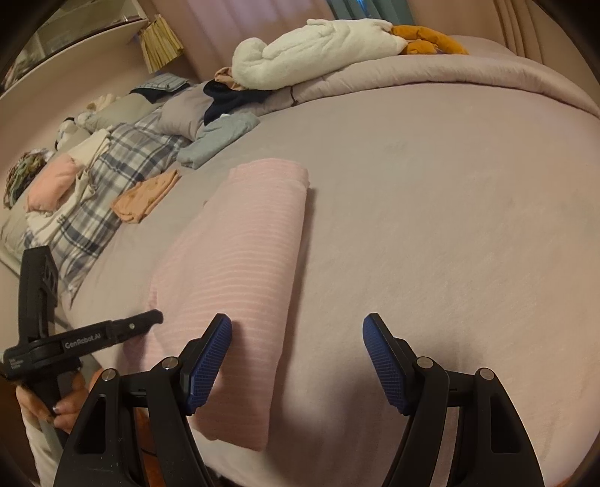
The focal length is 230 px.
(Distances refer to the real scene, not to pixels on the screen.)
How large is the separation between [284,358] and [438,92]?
1.863 ft

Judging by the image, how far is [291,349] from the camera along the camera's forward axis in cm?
14.8

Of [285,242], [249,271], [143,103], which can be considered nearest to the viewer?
[249,271]

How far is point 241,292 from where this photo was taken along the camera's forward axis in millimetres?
144

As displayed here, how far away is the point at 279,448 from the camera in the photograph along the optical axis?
0.106 metres

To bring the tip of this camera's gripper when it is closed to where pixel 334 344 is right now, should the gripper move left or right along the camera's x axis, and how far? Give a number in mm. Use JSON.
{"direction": "right", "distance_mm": 21}

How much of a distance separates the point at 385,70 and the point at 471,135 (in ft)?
1.188

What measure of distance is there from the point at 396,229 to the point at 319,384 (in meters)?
0.131

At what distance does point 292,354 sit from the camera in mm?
145

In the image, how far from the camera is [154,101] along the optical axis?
2.812 ft

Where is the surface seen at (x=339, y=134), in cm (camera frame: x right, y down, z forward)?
(6.4, -19.6, 32.9)

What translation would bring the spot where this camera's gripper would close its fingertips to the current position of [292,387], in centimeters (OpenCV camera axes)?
(-0.5, 4.6, 0.1)

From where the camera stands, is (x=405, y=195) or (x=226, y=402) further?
(x=405, y=195)

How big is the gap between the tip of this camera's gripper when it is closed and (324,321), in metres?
0.029

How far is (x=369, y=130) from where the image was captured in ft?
1.007

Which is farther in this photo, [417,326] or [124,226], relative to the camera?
[124,226]

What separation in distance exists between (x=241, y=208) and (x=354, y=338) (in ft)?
0.461

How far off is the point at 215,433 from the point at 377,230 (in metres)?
0.186

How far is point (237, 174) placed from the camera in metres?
0.234

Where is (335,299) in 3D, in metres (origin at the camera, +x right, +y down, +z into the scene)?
(0.025, 0.030, 0.159)

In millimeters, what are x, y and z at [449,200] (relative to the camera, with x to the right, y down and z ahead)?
(134, -50, 172)

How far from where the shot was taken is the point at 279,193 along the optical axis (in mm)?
200

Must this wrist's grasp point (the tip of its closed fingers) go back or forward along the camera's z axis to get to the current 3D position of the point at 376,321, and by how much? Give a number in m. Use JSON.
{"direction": "back", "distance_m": 0.028}

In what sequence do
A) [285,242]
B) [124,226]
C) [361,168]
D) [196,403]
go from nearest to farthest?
1. [196,403]
2. [285,242]
3. [361,168]
4. [124,226]

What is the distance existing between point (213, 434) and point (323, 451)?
0.208ft

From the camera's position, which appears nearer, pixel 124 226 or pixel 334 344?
pixel 334 344

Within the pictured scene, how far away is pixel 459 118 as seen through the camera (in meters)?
0.253
